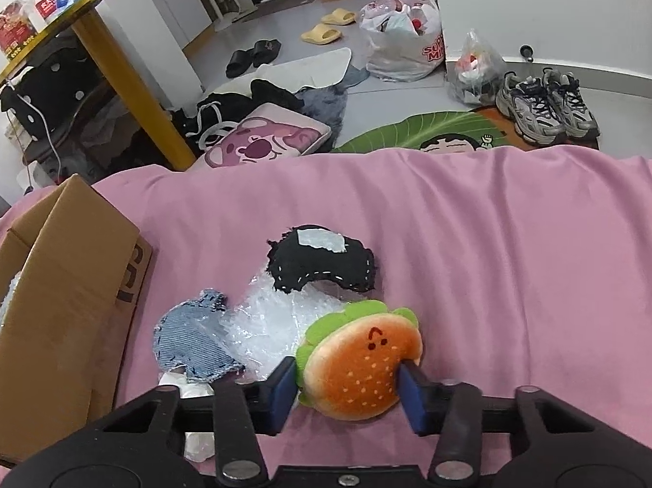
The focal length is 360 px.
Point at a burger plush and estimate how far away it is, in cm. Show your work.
Position in the image: (363, 366)
Endpoints: (297, 366), (421, 355)
Apparent size = √((421 - 297)² + (366 - 355)²) = 124 px
True size ≈ 4.8 cm
Depth = focal length · true size / apparent size = 360 · 4.8 / 124 = 13.9 cm
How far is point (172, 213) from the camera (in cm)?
27.5
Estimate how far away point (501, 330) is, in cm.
15.4
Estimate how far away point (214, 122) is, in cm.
102.4
